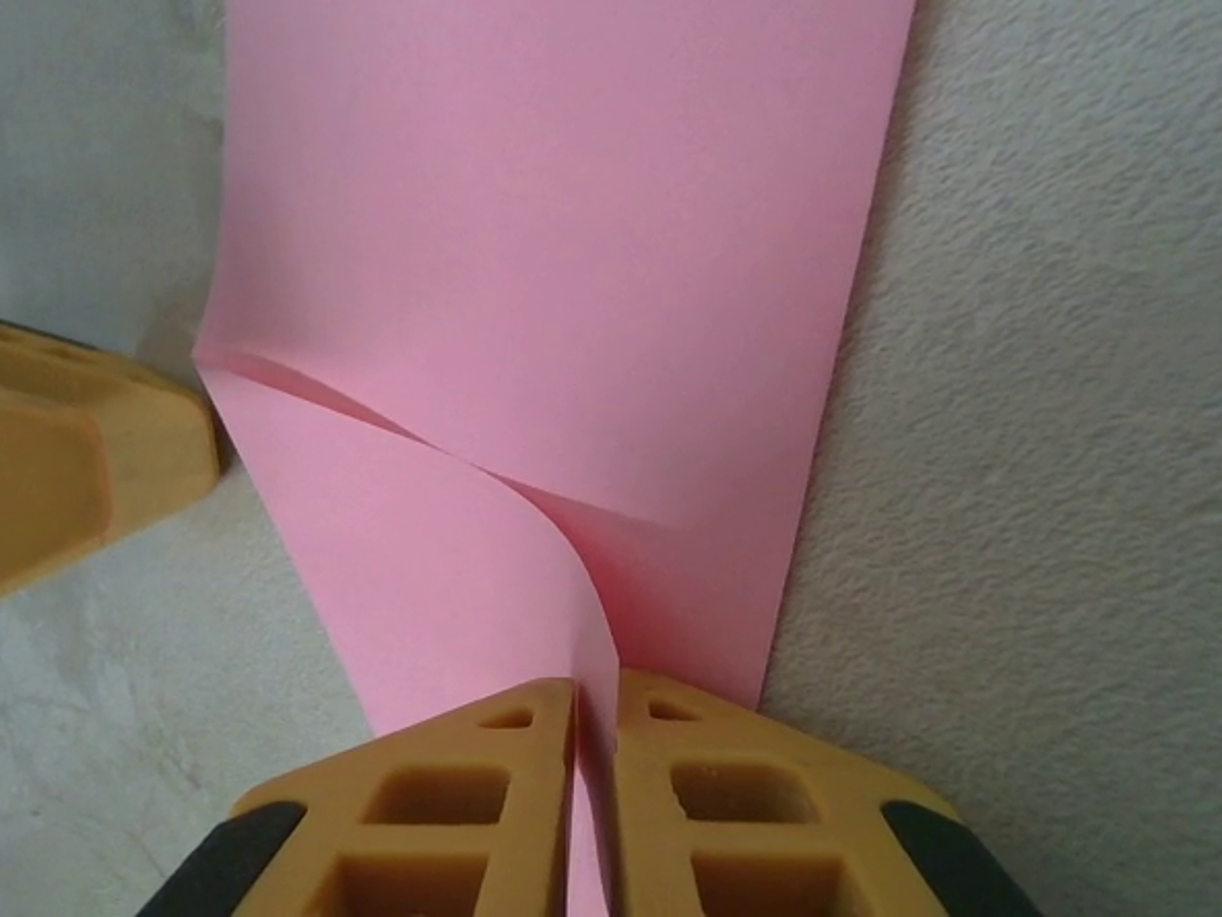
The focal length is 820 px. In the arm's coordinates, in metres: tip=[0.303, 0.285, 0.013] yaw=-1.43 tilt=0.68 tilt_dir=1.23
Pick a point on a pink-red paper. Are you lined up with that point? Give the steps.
Pink-red paper: pixel (550, 174)
Going straight down, the gripper lands at: (606, 702)
Error right in the image ~ -0.006 m
Error up in the image ~ 0.060 m
Image right, in the arm's axes = (cos(yaw), sin(yaw)) = (cos(-1.43), sin(-1.43)) = (0.140, -0.990)
Image up, in the arm's axes = (-sin(yaw), cos(yaw)) = (0.990, 0.140)
Move = error right * image right + error up * image up = -0.006 * (0.140, -0.990) + 0.060 * (0.990, 0.140) = (0.059, 0.014) m
Target = tip + move = (0.303, 0.285) + (0.059, 0.014) = (0.362, 0.299) m
Distance to move = sqrt(0.059**2 + 0.014**2) = 0.061 m
Lined up (within 0.02 m)? 0.061 >= 0.02, so no
